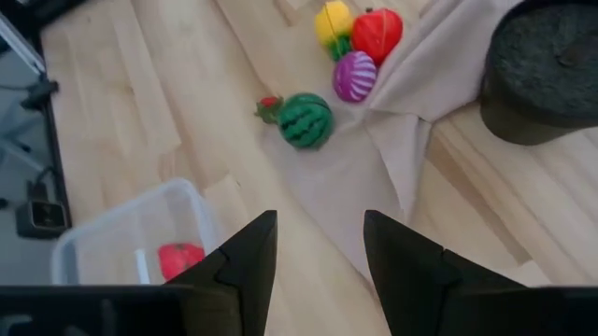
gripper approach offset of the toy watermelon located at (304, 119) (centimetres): 22.3
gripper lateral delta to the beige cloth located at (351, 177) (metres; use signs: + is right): 0.051
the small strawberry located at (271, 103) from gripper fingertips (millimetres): 285
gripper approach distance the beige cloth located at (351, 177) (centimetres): 22.3
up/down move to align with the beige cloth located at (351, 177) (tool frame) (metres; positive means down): 0.073
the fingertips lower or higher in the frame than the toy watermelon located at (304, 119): lower
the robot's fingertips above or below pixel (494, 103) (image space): below
